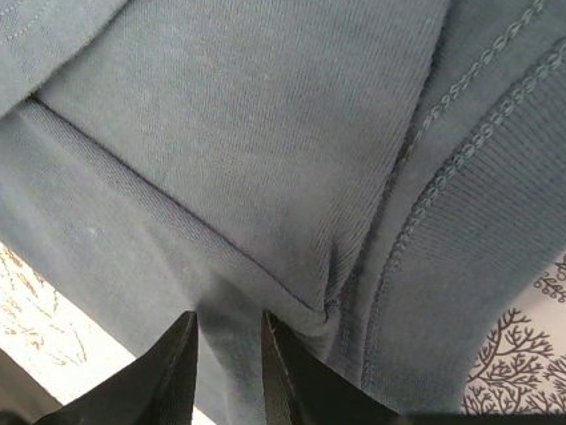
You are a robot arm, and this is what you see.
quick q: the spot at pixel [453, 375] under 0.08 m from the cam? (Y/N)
N
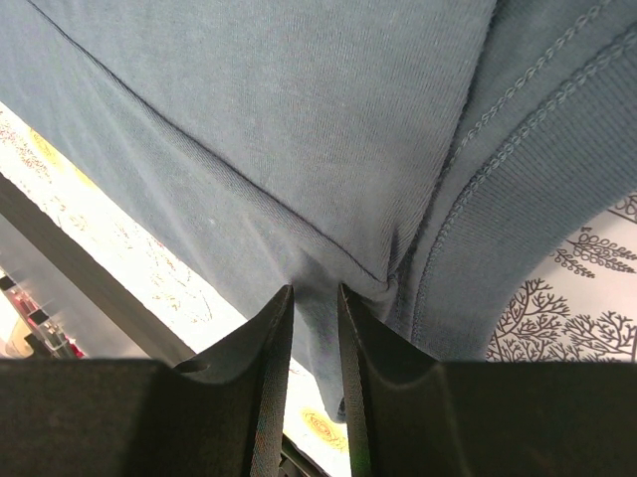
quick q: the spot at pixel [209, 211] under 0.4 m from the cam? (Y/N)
Y
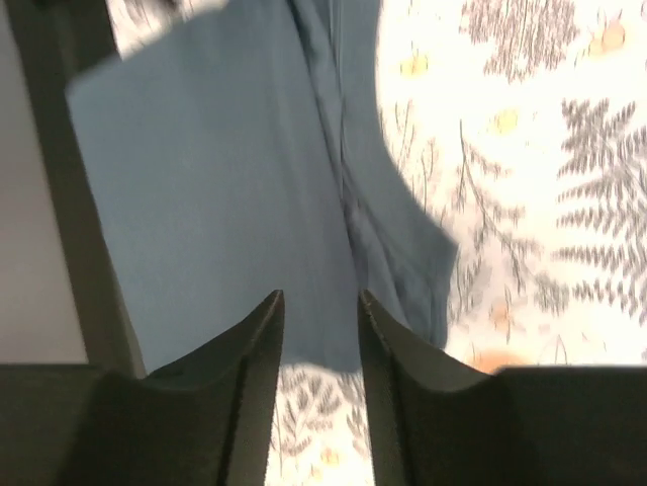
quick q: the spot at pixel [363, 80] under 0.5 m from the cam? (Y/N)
Y
